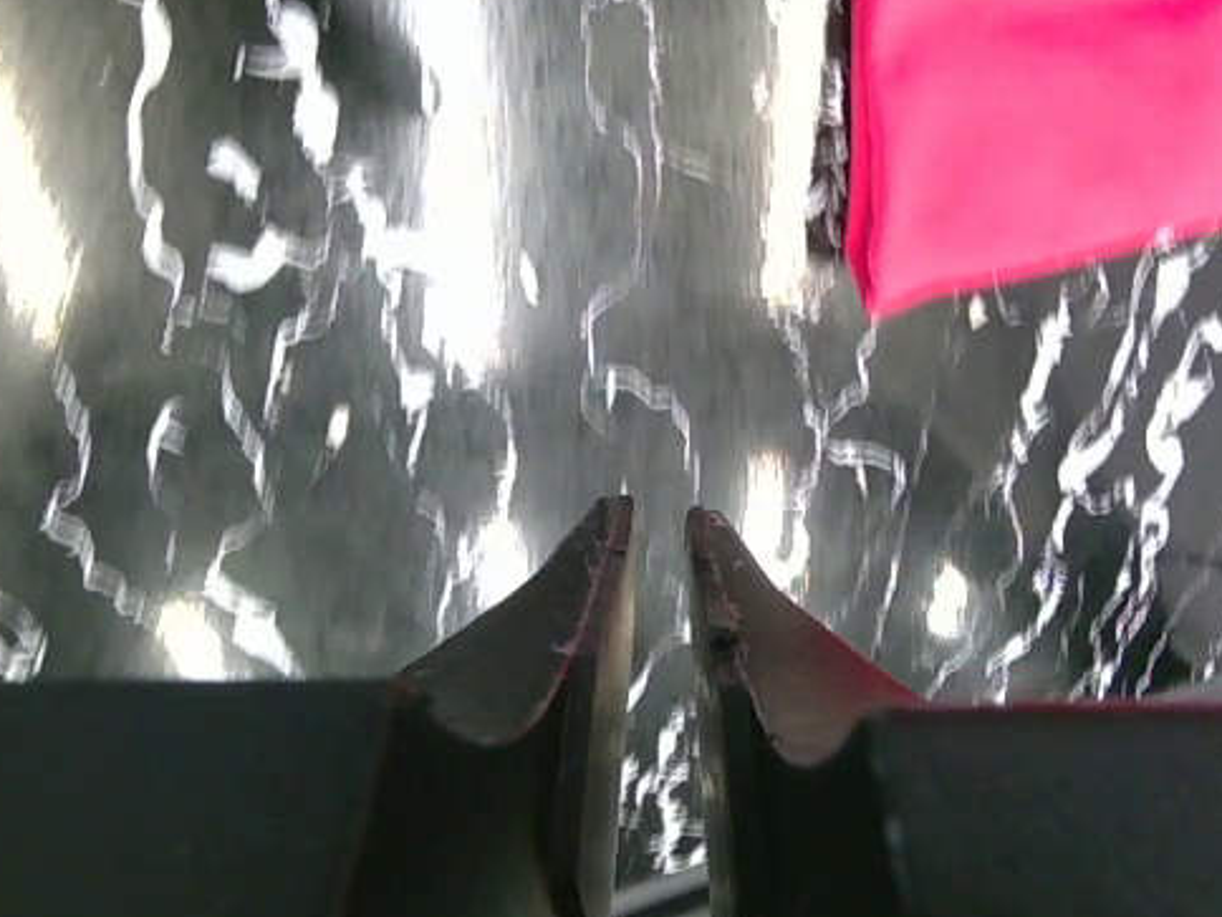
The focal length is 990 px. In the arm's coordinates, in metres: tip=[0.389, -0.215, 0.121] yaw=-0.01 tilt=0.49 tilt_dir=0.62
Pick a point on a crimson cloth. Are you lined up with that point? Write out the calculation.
Crimson cloth: pixel (1160, 8)
Going straight down, the gripper lands at: (487, 247)
Gap right in the picture ≈ 0.168 m
Gap up in the picture ≈ 0.048 m
Picture right, in the arm's axes = (cos(yaw), sin(yaw)) = (cos(-0.01), sin(-0.01)) = (1.000, -0.010)
Picture up, in the arm's axes = (-sin(yaw), cos(yaw)) = (0.010, 1.000)
Move = gap right × picture right + gap up × picture up = 0.168 × (1.000, -0.010) + 0.048 × (0.010, 1.000) = (0.168, 0.046) m
Target = tip + move = (0.389, -0.215) + (0.168, 0.046) = (0.557, -0.169) m
Length of the move = √(0.168² + 0.046²) = 0.174 m
Lined up (within 0.02 m)? 0.174 ≥ 0.02, so no
